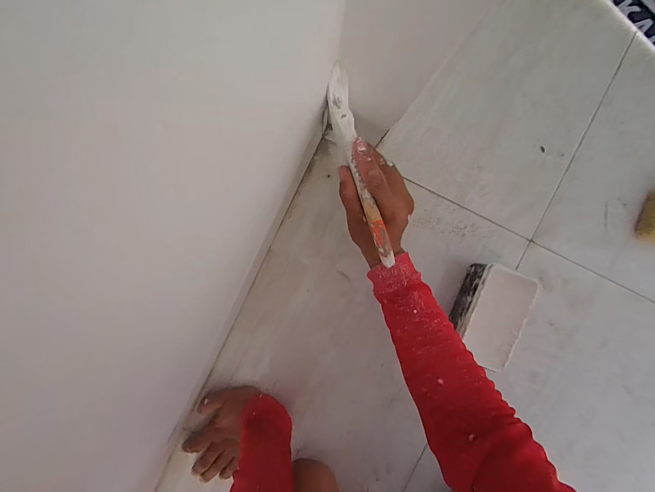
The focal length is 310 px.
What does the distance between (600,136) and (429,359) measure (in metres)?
0.456

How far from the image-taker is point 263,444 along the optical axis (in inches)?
15.86

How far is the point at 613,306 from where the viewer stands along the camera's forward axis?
1.661 feet

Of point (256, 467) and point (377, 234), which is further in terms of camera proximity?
point (256, 467)

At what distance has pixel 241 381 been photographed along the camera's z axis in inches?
19.35

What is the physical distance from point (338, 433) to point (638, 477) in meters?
0.524

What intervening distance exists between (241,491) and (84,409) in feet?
0.679

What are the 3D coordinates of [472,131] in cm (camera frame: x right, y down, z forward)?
(22.4, -17.8, 47.7)

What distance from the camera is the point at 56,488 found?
0.221 m

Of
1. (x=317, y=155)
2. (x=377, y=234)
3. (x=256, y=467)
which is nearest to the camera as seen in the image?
(x=377, y=234)

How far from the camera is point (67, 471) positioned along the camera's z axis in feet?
0.755

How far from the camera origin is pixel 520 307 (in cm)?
43.2

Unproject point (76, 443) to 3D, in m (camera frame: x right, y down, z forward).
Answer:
(-0.195, 0.154, 0.240)

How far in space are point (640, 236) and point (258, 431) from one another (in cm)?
65.7

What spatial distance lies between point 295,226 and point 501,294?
323mm

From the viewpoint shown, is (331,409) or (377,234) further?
(331,409)

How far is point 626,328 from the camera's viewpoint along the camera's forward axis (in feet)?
1.680

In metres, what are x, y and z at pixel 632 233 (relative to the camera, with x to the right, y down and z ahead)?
(0.489, -0.019, 0.494)

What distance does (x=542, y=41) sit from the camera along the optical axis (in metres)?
0.467

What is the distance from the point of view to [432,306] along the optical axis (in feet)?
1.221

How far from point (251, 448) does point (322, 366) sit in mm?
148

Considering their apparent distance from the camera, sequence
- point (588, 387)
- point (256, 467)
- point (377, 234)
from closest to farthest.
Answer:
point (377, 234) < point (256, 467) < point (588, 387)

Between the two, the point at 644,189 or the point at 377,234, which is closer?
the point at 377,234
